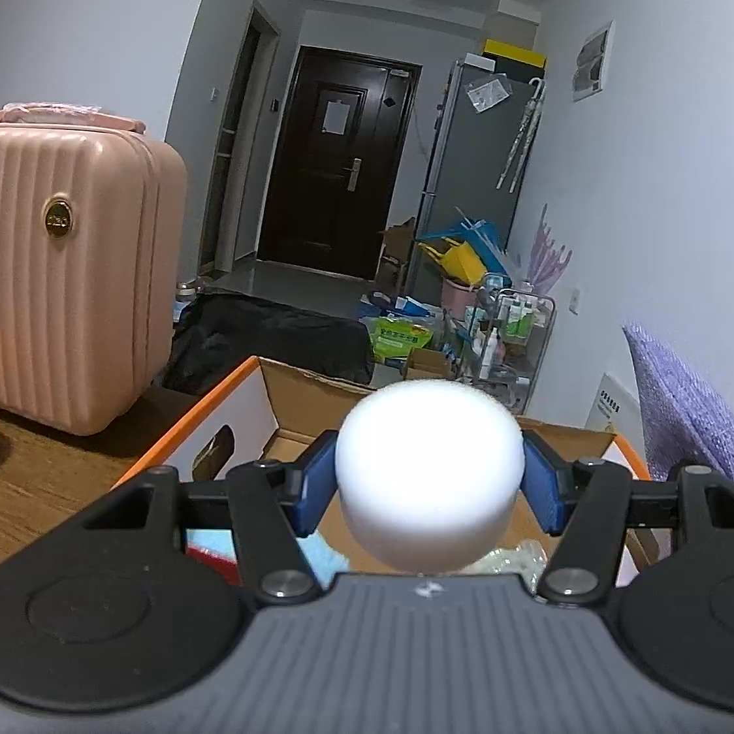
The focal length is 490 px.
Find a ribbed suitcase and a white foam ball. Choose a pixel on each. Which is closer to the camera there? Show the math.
Ribbed suitcase: pixel (47, 234), depth ≈ 25.2 cm
White foam ball: pixel (428, 455), depth ≈ 12.1 cm
Compare the depths: 12.1 < 25.2
Closer: white foam ball
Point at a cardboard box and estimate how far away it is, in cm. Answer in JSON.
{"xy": [424, 364], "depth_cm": 221.4}
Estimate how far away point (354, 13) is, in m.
3.897
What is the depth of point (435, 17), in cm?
379.7
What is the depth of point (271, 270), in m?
4.290
